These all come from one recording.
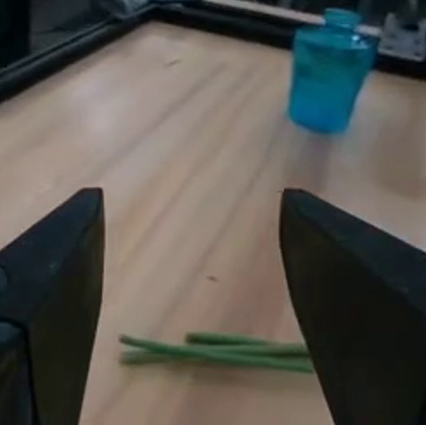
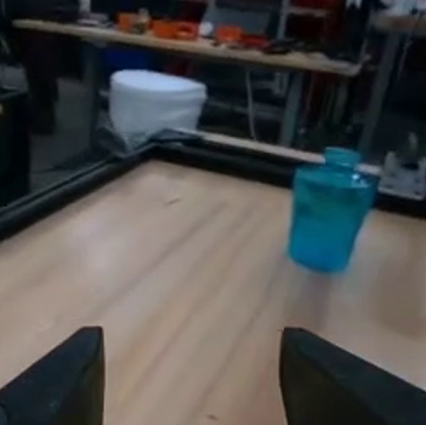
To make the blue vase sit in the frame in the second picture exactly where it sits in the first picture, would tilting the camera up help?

No

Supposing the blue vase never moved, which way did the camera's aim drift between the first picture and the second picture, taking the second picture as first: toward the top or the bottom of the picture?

The bottom

